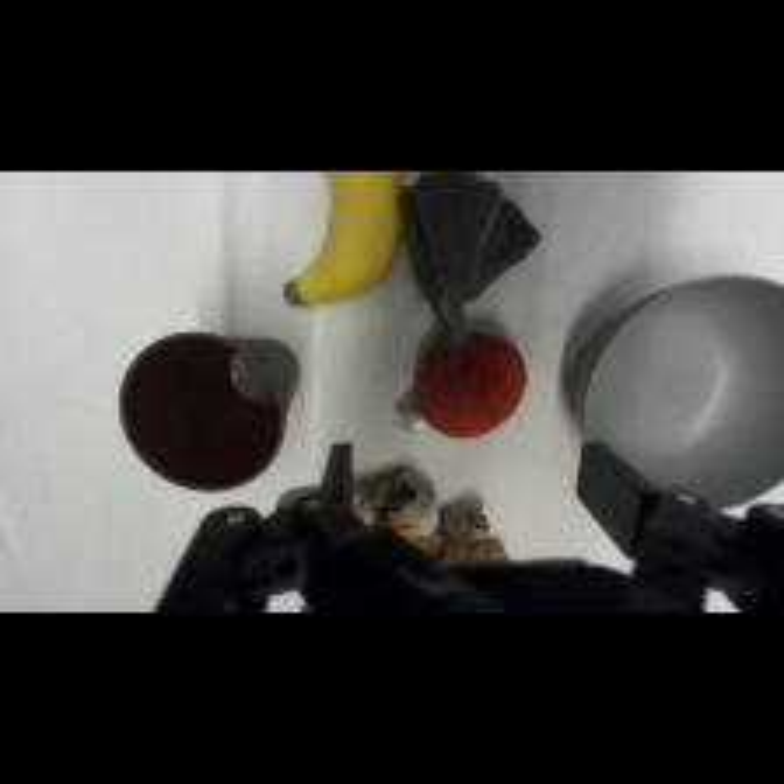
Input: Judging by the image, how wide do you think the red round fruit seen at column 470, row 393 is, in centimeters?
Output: 8.0 centimeters
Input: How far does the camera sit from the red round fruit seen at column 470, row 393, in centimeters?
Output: 29.5 centimeters
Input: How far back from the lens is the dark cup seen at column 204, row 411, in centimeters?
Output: 31.1 centimeters
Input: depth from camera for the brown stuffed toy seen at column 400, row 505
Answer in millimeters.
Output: 338 millimeters
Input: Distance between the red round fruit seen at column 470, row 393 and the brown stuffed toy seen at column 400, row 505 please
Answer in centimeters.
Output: 11.0 centimeters
